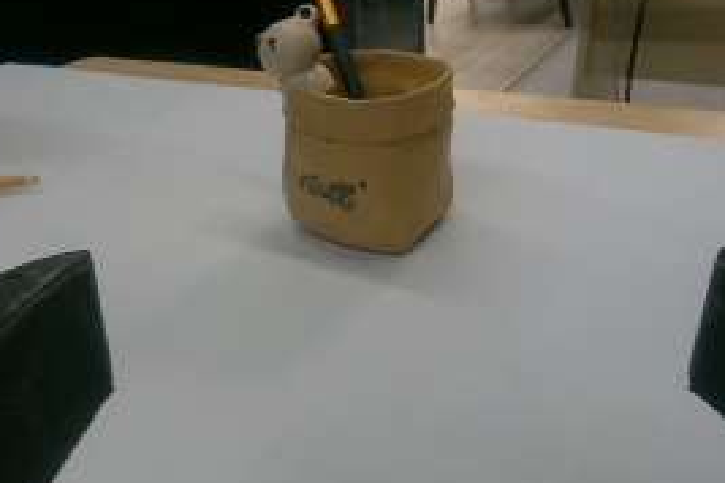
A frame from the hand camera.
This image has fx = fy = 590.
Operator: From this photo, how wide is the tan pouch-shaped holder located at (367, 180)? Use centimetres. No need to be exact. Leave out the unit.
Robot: 8
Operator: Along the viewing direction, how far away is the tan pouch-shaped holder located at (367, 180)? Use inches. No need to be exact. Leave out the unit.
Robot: 10
